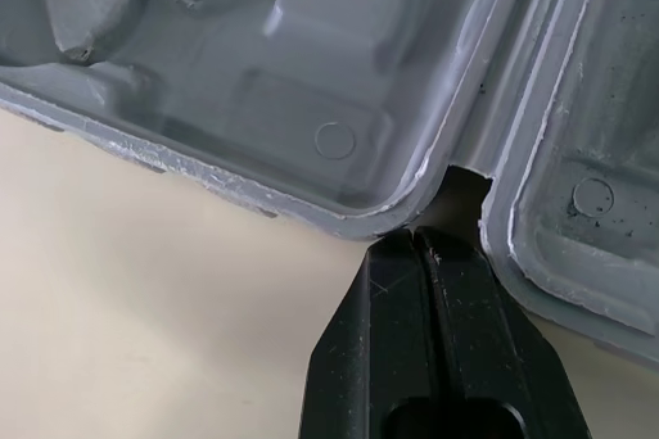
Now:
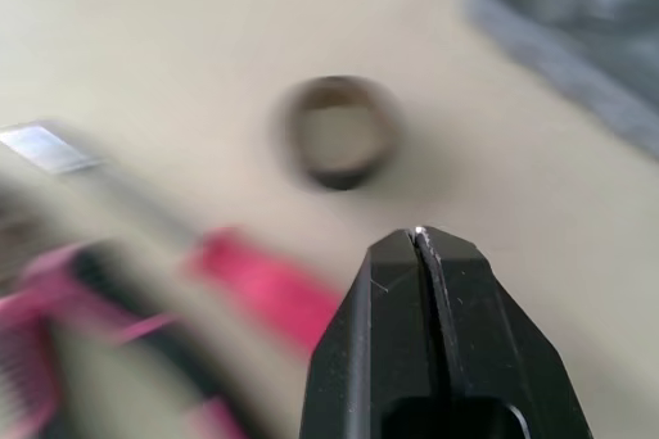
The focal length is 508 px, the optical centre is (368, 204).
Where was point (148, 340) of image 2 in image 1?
out of view
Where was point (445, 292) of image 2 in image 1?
on the gripper
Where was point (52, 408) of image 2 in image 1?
out of view
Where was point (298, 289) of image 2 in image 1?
out of view
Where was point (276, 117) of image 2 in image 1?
out of view
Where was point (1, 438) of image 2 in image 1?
out of view
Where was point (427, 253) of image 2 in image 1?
on the gripper
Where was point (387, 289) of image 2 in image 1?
on the gripper
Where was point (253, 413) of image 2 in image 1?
out of view
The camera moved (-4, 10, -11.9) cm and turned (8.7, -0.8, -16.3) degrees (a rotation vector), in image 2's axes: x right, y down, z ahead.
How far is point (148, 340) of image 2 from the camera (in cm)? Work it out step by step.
In image 1: out of view, so can't triangulate
Depth by eye ≈ 15.6 cm
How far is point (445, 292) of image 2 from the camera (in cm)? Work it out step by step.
In image 1: it moves with the camera, so can't triangulate
Depth by eye ≈ 7.1 cm
